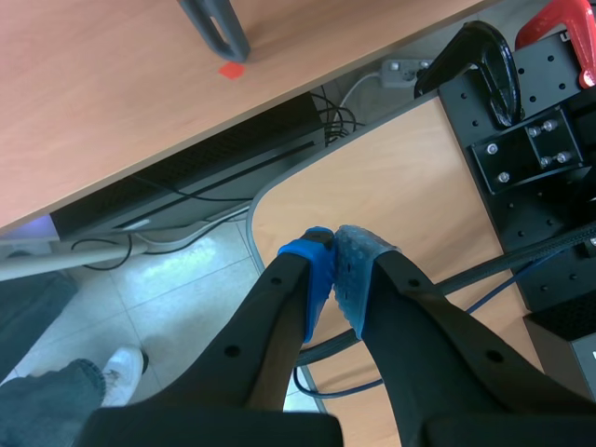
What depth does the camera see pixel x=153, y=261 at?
The distance between the lens and pixel x=153, y=261 is 45.3 inches.
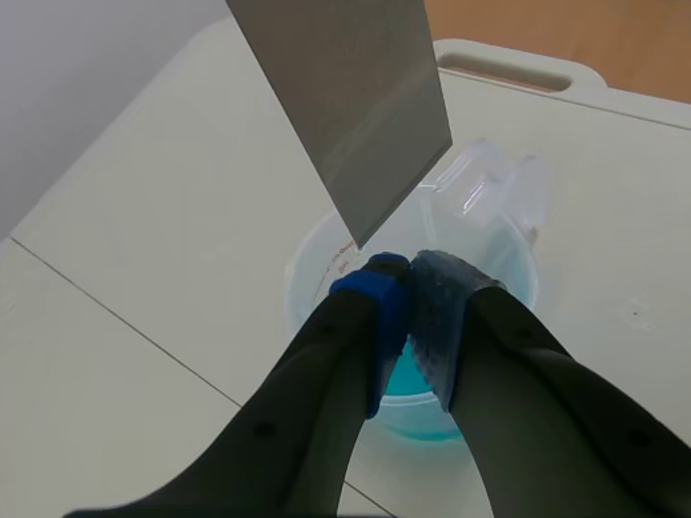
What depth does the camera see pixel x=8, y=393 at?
The distance between the lens and pixel x=8, y=393 is 13.5 inches.
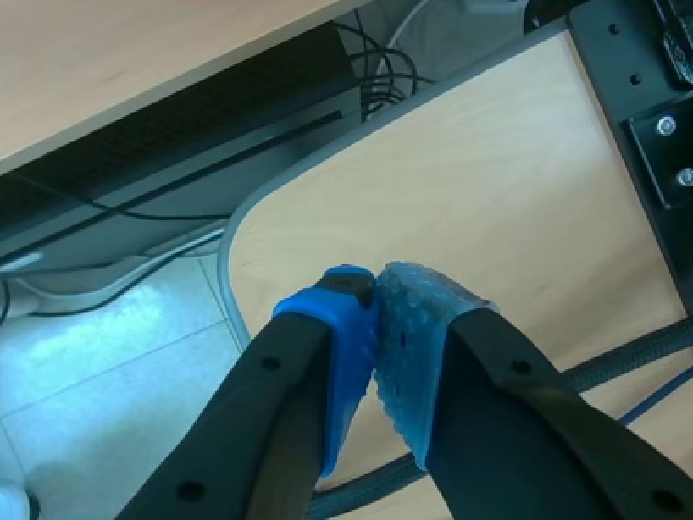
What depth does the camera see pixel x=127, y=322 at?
The distance between the lens and pixel x=127, y=322 is 44.2 inches.
